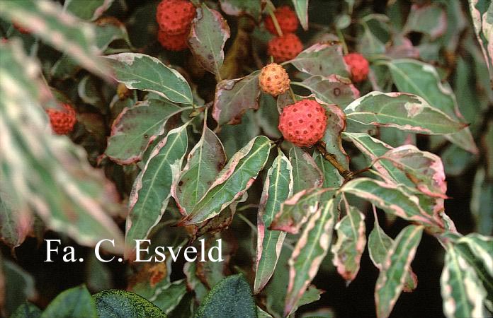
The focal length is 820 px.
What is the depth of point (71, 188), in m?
0.258
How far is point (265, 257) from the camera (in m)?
0.365
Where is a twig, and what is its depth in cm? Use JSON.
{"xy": [333, 161], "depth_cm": 38.9}
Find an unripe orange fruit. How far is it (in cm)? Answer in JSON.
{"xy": [273, 79], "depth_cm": 38.6}
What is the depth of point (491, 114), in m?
0.519
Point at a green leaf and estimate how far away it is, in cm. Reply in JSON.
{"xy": [266, 215], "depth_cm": 37.0}
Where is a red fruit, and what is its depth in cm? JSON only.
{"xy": [303, 123], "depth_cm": 37.0}
